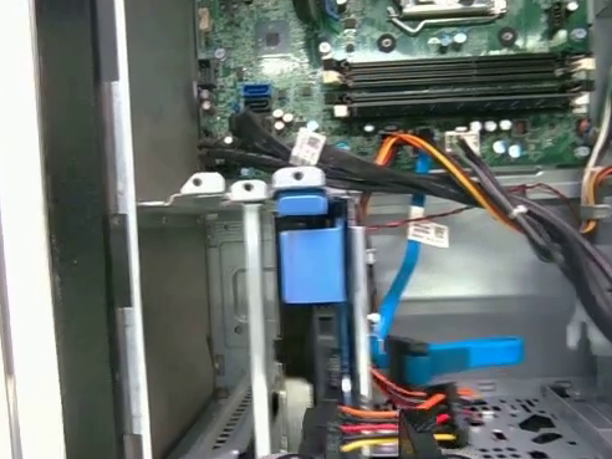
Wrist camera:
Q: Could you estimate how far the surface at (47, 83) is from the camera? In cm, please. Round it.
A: roughly 17 cm
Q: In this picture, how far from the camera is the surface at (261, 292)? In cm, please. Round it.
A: roughly 18 cm
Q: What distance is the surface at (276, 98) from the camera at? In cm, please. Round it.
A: roughly 32 cm
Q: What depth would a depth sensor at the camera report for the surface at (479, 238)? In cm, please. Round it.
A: roughly 32 cm
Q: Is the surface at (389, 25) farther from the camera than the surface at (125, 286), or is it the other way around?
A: the surface at (389, 25)
